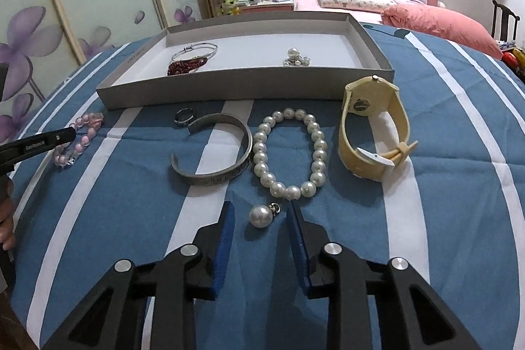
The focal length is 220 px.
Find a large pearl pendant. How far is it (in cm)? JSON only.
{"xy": [262, 215], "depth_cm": 12.0}
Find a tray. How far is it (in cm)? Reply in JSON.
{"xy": [326, 75], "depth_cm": 17.0}
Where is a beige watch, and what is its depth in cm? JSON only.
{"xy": [367, 96], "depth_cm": 15.7}
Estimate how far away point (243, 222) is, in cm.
12.9
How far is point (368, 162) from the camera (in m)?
0.123
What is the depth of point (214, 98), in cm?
20.8
